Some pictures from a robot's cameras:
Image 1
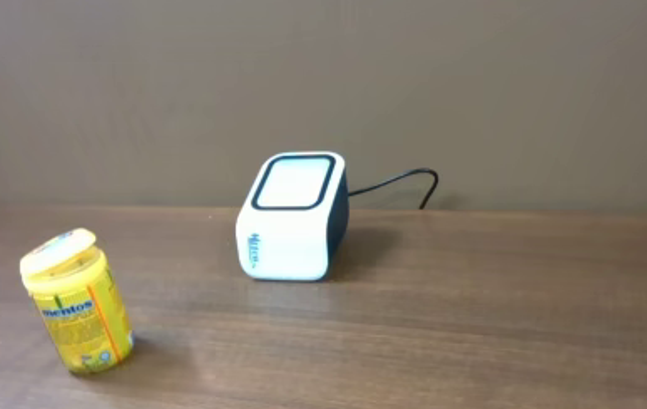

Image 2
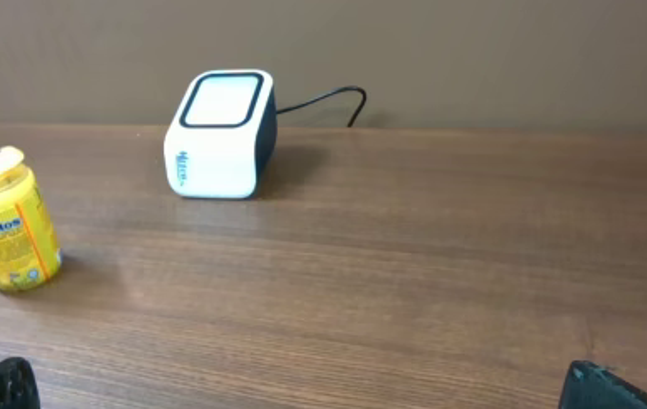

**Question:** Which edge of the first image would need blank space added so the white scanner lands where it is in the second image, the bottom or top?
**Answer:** bottom

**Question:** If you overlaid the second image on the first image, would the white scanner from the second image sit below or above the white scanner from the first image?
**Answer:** above

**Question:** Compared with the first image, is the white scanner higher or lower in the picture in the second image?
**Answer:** higher

